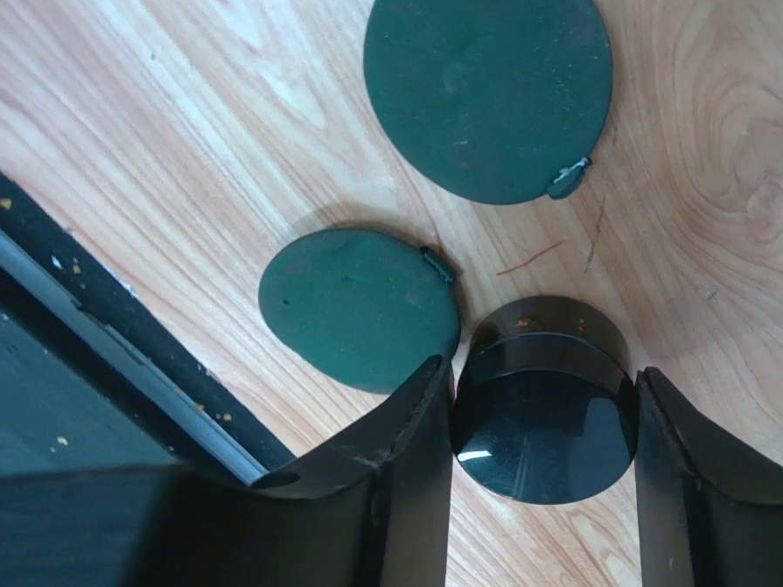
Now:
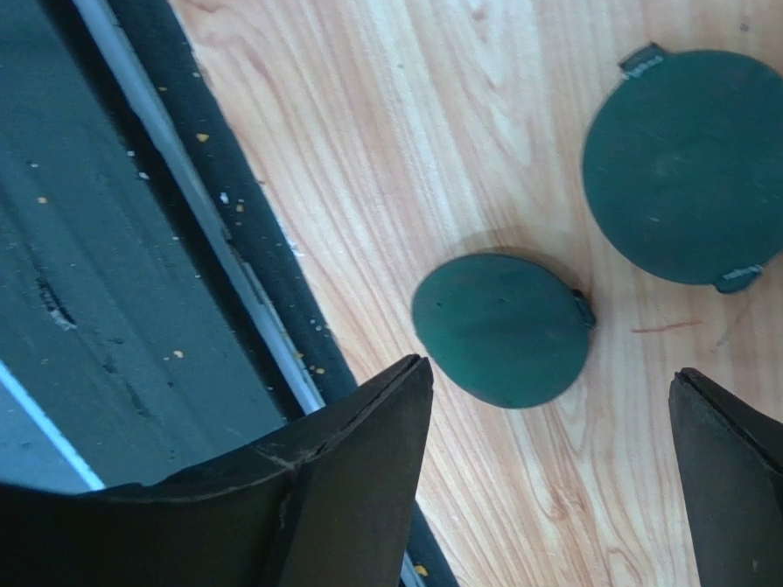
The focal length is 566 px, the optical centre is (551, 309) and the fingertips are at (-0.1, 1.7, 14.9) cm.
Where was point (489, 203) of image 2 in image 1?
[303, 180]
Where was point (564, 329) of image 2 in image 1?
[422, 290]
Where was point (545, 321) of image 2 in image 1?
[399, 287]
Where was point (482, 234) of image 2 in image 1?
[310, 215]
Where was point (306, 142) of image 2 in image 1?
[94, 171]
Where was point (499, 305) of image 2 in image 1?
[345, 284]
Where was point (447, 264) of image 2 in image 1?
[277, 256]
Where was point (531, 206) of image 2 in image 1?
[345, 169]
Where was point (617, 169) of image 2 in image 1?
[406, 99]
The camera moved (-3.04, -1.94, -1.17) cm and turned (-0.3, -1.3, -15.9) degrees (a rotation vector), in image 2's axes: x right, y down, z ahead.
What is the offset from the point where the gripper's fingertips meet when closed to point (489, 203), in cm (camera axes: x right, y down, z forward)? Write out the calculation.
In image 1: (303, 180)
Lens distortion: small
Without the rotation = (303, 180) rotated by (0.3, 1.3, 15.9) degrees = (362, 117)
Disparity in x = 362 - 489 = -127 px
Pixels from centre = 362 - 551 = -189 px
Depth = (focal length * move right - pixels from centre * move ahead) / disparity = (566 * (-3.04) - (-189) * (-1.17)) / (-127) = (-1720.64 - 221.13) / (-127) = -1941.77 / (-127) = 15.3 cm
Right of the camera = (x - centre x) * depth / focal length = (489 - 551) * 15.3 / 566 = -1.7 cm
Down from the camera = (y - centre y) * depth / focal length = (203 - 309) * 15.3 / 566 = -2.9 cm
Offset = (right, down, depth) - fingertips = (-1.7, -2.9, 15.3) - (-0.1, 1.7, 14.9) = (-1.6, -4.6, 0.4) cm
If I closed now, would that point be between the fingertips? no
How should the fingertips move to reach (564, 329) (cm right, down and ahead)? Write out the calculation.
In image 1: (422, 290)
Lens distortion: small
Without the rotation = (422, 290) rotated by (0.3, 1.3, 15.9) degrees = (446, 254)
Disparity in x = 446 - 564 = -118 px
Pixels from centre = 446 - 551 = -105 px
Depth = (focal length * move right - pixels from centre * move ahead) / disparity = (566 * (-3.04) - (-105) * (-1.17)) / (-118) = (-1720.64 - 122.85) / (-118) = -1843.49 / (-118) = 15.6 cm
Right of the camera = (x - centre x) * depth / focal length = (564 - 551) * 15.6 / 566 = 0.4 cm
Down from the camera = (y - centre y) * depth / focal length = (329 - 309) * 15.6 / 566 = 0.6 cm
Offset = (right, down, depth) - fingertips = (0.4, 0.6, 15.6) - (-0.1, 1.7, 14.9) = (0.5, -1.1, 0.7) cm
If I closed now, would that point be between the fingertips? maybe
